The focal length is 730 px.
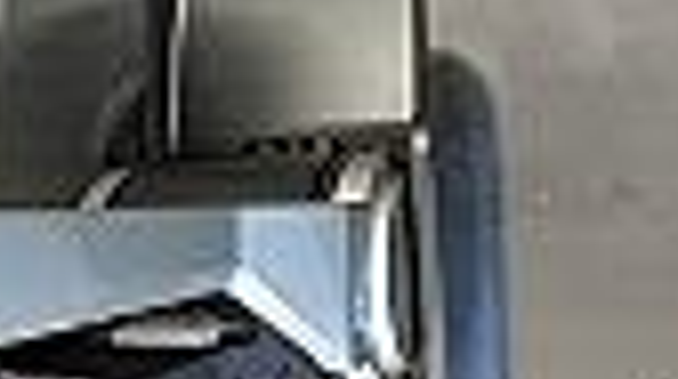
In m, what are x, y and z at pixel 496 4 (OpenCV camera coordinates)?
(0.083, -0.098, 0.384)

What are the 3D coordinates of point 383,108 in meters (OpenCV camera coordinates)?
(0.026, -0.048, 0.434)

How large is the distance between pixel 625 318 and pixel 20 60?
43.0cm

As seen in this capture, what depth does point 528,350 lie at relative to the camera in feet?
1.218

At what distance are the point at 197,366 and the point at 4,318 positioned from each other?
0.096 meters

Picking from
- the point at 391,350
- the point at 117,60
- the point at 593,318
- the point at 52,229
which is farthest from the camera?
the point at 117,60

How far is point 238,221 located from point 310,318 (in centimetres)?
6.0

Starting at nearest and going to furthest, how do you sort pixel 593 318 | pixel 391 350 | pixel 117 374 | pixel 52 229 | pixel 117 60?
pixel 52 229 → pixel 117 374 → pixel 391 350 → pixel 593 318 → pixel 117 60

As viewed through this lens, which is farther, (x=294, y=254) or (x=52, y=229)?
(x=294, y=254)

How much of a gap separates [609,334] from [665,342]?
0.025 meters

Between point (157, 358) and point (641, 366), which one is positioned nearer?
point (157, 358)

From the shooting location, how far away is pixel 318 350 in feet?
1.005

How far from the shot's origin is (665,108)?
358 mm

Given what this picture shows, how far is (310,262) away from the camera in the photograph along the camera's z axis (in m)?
0.295

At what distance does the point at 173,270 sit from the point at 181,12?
1.045 ft

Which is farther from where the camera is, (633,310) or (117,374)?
(633,310)

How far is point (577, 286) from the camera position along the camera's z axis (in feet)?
1.199

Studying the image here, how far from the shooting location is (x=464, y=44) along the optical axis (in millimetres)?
388

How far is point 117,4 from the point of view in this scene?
1.596ft

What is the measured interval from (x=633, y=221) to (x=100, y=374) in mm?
254

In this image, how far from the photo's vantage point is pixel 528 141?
0.375 m

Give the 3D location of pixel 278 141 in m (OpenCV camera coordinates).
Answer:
(-0.039, -0.031, 0.467)

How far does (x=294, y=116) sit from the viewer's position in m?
0.464
